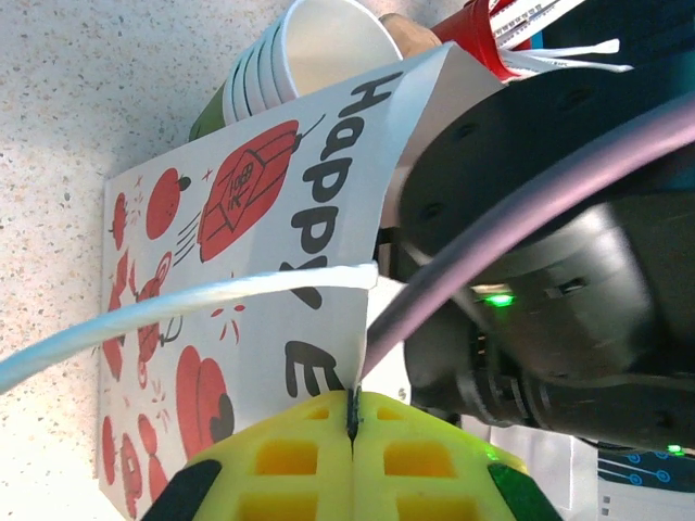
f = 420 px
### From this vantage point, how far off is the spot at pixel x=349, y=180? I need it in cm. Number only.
10.2

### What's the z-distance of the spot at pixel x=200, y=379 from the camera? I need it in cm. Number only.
14.4

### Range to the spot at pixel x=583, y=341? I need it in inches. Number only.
3.5

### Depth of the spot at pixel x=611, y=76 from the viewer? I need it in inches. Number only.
3.4

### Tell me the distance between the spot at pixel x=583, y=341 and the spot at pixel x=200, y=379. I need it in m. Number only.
0.117

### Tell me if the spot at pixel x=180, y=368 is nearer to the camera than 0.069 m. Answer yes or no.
No.

